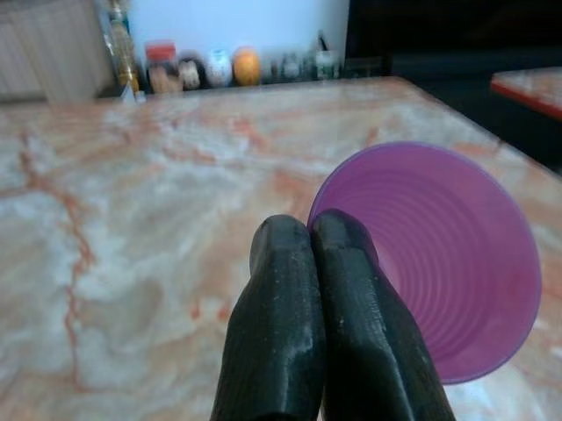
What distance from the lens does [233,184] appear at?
45.7cm

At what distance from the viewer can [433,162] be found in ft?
0.426

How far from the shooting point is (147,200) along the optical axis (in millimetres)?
434

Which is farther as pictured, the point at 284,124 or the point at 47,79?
the point at 47,79

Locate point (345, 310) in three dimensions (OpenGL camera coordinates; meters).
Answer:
(0.011, -0.017, -0.062)

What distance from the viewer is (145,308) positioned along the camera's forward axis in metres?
0.300

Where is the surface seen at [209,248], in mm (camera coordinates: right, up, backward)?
(-73, -37, -358)

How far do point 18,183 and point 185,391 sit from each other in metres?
0.409

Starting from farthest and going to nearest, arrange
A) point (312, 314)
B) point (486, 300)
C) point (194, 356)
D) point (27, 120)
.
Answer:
1. point (27, 120)
2. point (194, 356)
3. point (486, 300)
4. point (312, 314)

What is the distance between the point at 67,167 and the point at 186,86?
86.5 cm

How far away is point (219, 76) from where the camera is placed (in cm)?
129.8

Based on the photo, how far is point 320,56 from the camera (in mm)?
1347

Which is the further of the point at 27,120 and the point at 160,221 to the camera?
the point at 27,120

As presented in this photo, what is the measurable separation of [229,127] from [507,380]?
19.97 inches

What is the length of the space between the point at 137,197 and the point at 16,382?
0.233 meters

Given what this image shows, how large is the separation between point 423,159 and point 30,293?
0.347 metres

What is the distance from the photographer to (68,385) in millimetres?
248

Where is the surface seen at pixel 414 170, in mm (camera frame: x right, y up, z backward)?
(49, 15, -135)

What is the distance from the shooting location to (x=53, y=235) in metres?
0.386

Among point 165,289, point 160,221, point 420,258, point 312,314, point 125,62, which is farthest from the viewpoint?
point 125,62

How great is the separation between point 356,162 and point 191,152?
442 millimetres

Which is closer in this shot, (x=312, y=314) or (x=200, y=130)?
(x=312, y=314)

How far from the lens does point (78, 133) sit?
24.28 inches
